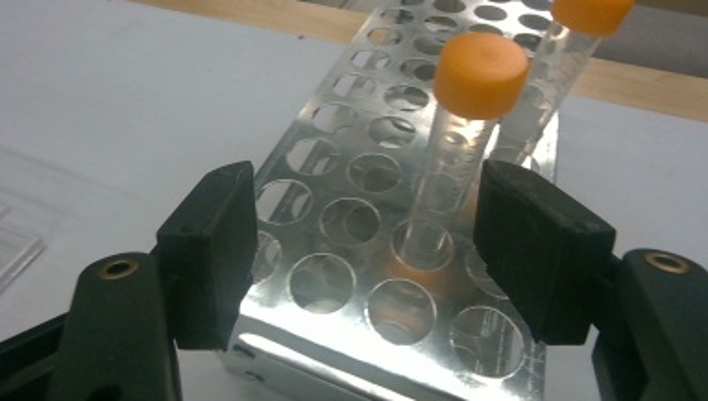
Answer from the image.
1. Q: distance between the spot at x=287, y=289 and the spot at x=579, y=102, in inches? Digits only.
11
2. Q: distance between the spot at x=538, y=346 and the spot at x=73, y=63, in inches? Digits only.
14
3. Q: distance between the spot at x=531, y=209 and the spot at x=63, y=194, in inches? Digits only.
10
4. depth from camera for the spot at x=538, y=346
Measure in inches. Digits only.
4
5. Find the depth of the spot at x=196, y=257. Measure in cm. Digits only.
7
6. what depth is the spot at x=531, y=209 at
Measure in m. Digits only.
0.08
